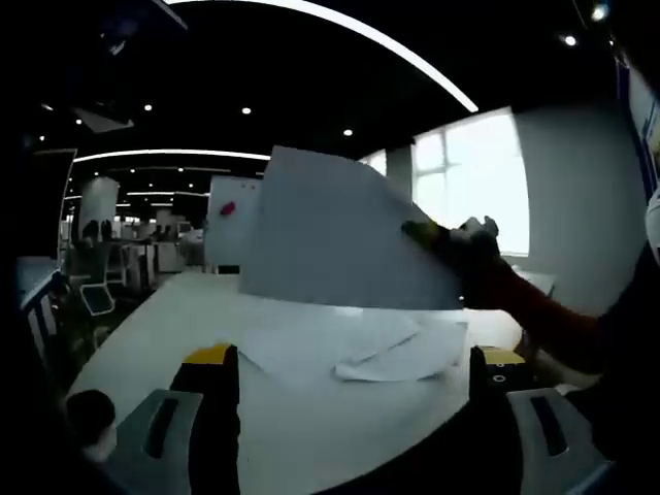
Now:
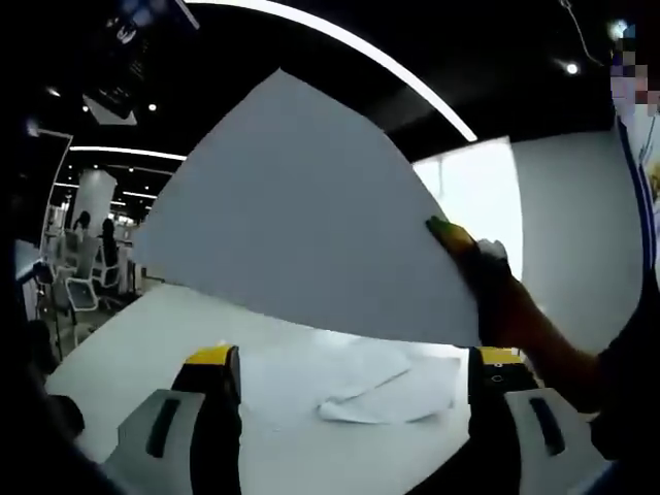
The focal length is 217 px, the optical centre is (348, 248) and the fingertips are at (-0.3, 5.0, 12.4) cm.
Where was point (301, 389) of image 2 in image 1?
[316, 354]
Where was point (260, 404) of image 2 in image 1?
[279, 370]
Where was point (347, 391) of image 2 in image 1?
[359, 354]
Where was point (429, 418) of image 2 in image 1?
[436, 375]
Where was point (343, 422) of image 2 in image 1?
[357, 381]
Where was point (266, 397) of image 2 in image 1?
[284, 364]
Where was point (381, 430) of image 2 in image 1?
[391, 387]
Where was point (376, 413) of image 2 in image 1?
[387, 372]
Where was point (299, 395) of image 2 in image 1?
[315, 360]
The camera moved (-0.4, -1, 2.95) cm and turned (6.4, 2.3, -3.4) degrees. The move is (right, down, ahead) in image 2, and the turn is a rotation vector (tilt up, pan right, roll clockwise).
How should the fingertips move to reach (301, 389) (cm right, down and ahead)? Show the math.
Match in image 1: (316, 354)
Lens distortion: too large to triangulate
Depth ≈ 30.2 cm
Right of the camera ≈ -7.9 cm
Down from the camera ≈ 23.6 cm
Offset = (right, down, depth) - fingertips = (-7.9, 23.6, 30.2) - (-0.3, 5.0, 12.4) = (-7.6, 18.6, 17.8) cm
Would closing now pinch that exact spot? no
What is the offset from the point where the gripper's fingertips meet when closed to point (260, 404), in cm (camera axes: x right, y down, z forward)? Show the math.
Match in image 1: (279, 370)
Lens distortion: too large to triangulate
Depth ≈ 23.3 cm
Right of the camera ≈ -12.8 cm
Down from the camera ≈ 22.5 cm
Offset = (right, down, depth) - fingertips = (-12.8, 22.5, 23.3) - (-0.3, 5.0, 12.4) = (-12.5, 17.5, 10.9) cm
Would closing now pinch that exact spot? no
